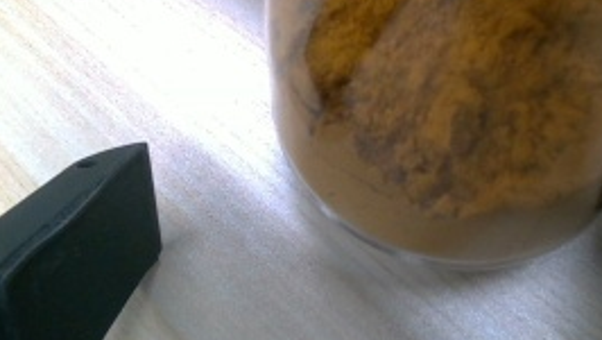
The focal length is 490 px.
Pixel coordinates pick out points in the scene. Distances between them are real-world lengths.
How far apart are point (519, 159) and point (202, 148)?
3.69 inches

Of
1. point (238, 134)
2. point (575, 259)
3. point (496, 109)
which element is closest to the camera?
point (496, 109)

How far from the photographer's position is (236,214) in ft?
0.42

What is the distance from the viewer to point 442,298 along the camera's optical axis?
117 millimetres

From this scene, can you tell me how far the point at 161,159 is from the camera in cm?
13.8

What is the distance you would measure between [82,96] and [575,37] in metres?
0.13

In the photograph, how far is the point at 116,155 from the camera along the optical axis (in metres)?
0.09

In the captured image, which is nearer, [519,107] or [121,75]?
[519,107]

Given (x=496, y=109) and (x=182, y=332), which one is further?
(x=182, y=332)

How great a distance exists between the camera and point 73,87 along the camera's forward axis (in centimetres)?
14.9

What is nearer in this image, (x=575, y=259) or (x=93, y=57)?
(x=575, y=259)

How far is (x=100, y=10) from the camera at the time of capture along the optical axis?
0.16 meters

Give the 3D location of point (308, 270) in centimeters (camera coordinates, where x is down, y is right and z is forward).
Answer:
(2.4, 0.2, 12.2)

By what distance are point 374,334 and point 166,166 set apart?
6.9 centimetres

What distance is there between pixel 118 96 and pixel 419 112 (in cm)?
10.9

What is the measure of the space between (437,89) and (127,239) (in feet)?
0.19

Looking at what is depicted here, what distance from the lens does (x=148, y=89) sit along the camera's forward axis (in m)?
0.15

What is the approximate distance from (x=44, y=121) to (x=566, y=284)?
145 millimetres

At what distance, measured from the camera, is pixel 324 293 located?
11.9 centimetres

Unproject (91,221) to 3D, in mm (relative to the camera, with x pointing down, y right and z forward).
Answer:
(7, -30, 76)

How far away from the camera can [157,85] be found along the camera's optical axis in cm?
14.8

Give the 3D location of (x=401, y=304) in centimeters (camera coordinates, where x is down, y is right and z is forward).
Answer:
(3.1, 2.4, 11.7)

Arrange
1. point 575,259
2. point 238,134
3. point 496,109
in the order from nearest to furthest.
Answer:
point 496,109
point 575,259
point 238,134
